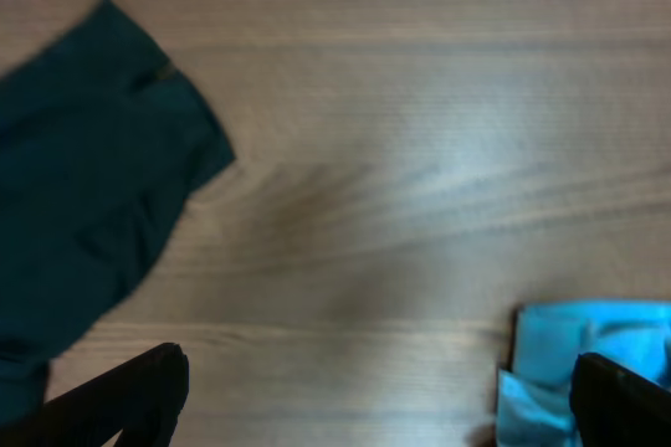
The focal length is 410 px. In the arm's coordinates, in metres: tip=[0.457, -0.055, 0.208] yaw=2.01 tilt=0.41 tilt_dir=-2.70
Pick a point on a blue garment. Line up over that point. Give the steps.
Blue garment: pixel (664, 339)
Going straight down, the gripper lands at: (381, 254)
Gap right in the image ≈ 0.204 m
Gap up in the image ≈ -0.056 m
Image right, in the arm's axes = (cos(yaw), sin(yaw)) = (cos(2.01), sin(2.01)) = (-0.425, 0.905)
Image up, in the arm's axes = (-sin(yaw), cos(yaw)) = (-0.905, -0.425)
Move = gap right * image right + gap up * image up = 0.204 * (-0.425, 0.905) + (-0.056) * (-0.905, -0.425) = (-0.036, 0.208) m
Goal = tip + move = (0.457, -0.055) + (-0.036, 0.208) = (0.421, 0.153) m
Length of the move = sqrt((-0.036)^2 + 0.208^2) = 0.211 m
Lined up before moving (within 0.02 m)? 0.211 >= 0.02, so no
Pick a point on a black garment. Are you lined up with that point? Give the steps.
Black garment: pixel (106, 144)
Going straight down, the gripper lands at: (381, 254)
Gap right in the image ≈ -0.195 m
Gap up in the image ≈ 0.078 m
Image right, in the arm's axes = (cos(yaw), sin(yaw)) = (cos(2.01), sin(2.01)) = (-0.425, 0.905)
Image up, in the arm's axes = (-sin(yaw), cos(yaw)) = (-0.905, -0.425)
Move = gap right * image right + gap up * image up = -0.195 * (-0.425, 0.905) + 0.078 * (-0.905, -0.425) = (0.012, -0.210) m
Goal = tip + move = (0.457, -0.055) + (0.012, -0.210) = (0.469, -0.265) m
Length of the move = sqrt(0.012^2 + (-0.210)^2) = 0.210 m
Lined up (within 0.02 m)? 0.210 >= 0.02, so no
